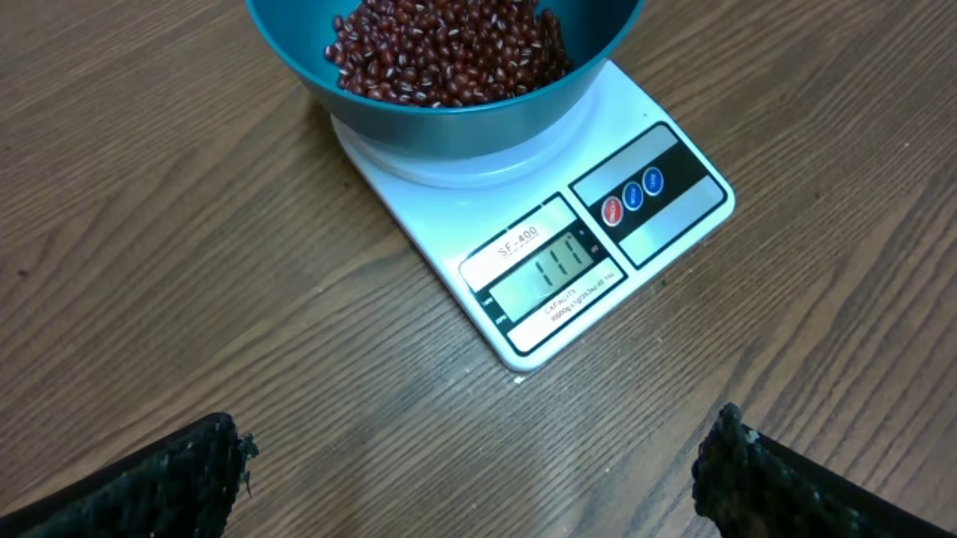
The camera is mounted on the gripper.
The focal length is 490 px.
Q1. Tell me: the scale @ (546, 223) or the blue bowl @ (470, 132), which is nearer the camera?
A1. the blue bowl

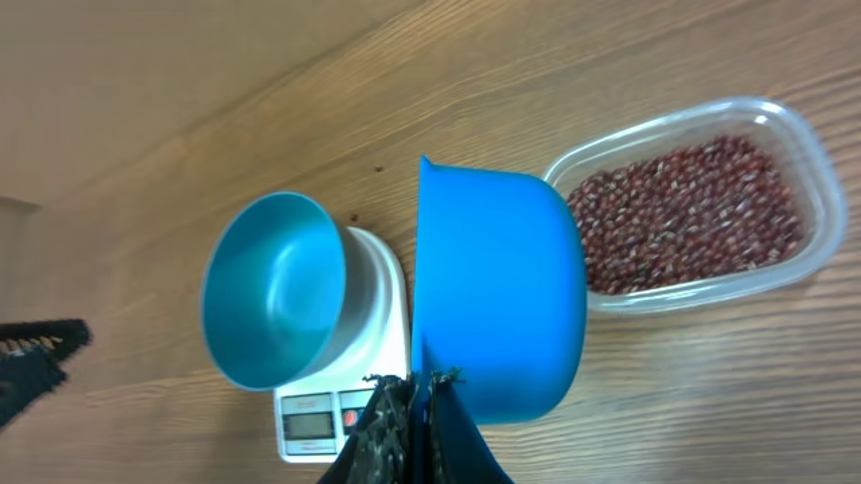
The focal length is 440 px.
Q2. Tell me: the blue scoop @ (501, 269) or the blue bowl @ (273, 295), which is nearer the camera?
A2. the blue scoop

